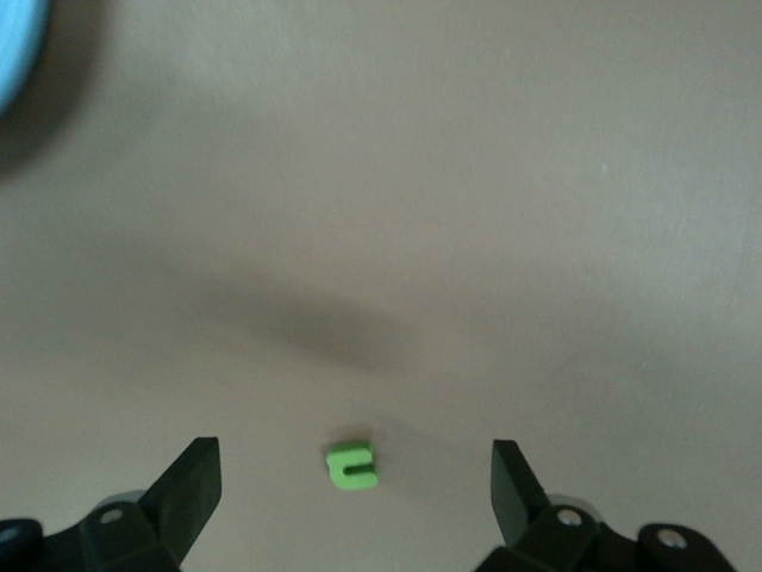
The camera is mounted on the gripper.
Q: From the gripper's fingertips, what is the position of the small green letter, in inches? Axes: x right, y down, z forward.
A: -0.3, 1.0, 2.9
